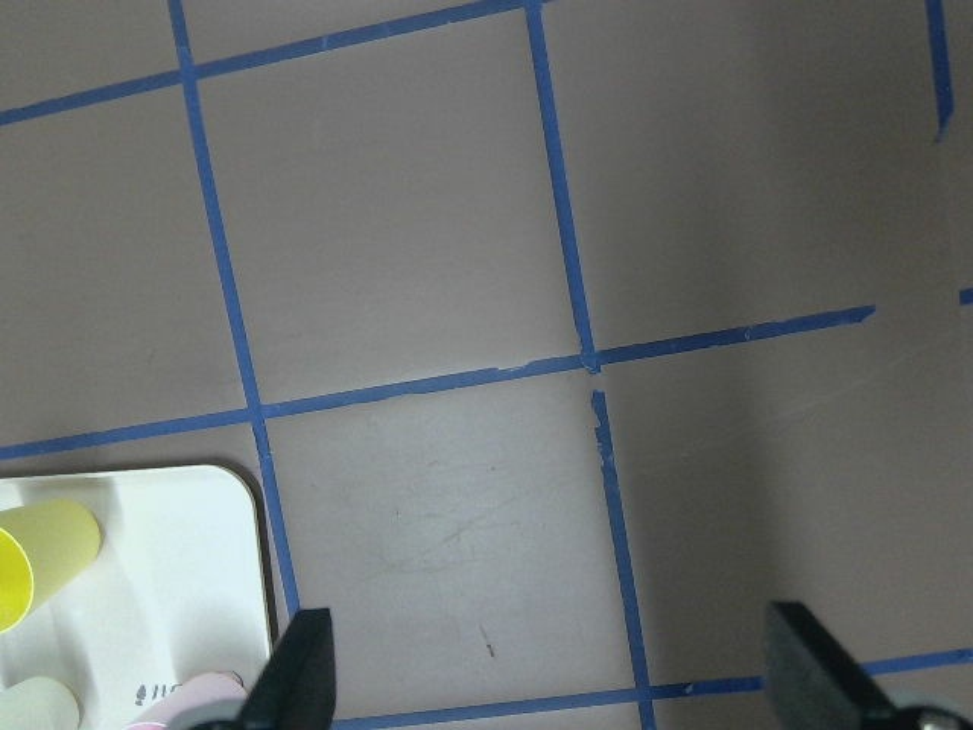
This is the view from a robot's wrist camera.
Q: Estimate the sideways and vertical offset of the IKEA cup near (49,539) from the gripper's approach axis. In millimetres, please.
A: left 311, down 92
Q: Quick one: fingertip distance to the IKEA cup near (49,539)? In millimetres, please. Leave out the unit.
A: 442
